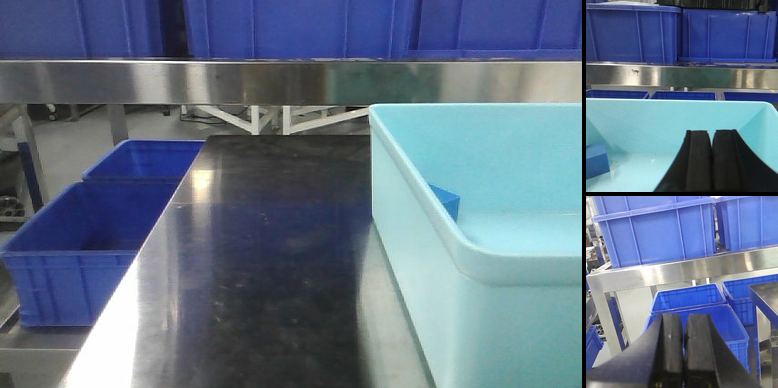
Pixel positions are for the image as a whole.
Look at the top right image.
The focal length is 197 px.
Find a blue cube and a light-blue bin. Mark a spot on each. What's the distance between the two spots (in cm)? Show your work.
Blue cube: at (594, 160), depth ≈ 28.4 cm
Light-blue bin: at (775, 132), depth ≈ 28.3 cm
Difference across the image ≈ 26.0 cm
Depth difference = 28.4 − 28.3 = 0.1 cm
Total distance = √(difference across the image² + depth difference²) = √(26.0² + 0.1²) = 26.0 cm
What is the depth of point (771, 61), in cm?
70.8
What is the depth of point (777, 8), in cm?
70.1
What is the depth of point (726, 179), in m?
0.073
